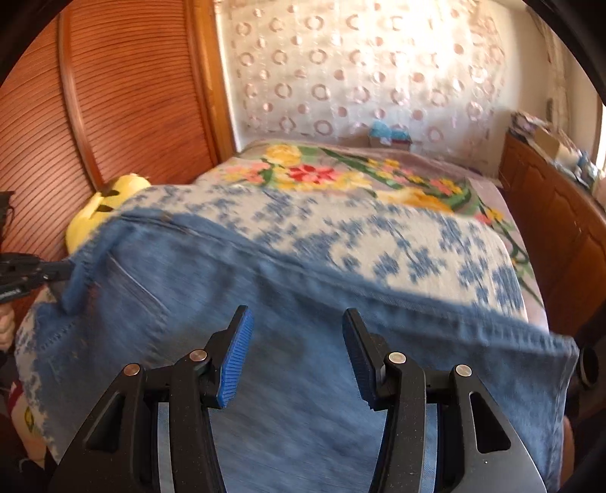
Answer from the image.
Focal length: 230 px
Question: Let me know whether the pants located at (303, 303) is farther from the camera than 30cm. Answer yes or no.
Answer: no

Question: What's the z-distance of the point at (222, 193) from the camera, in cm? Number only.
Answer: 35.1

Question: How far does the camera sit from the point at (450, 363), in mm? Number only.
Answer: 119

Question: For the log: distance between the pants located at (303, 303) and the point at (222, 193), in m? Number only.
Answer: 0.261

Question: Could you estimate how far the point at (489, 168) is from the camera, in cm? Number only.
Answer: 135.1

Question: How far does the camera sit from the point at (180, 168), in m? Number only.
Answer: 1.016

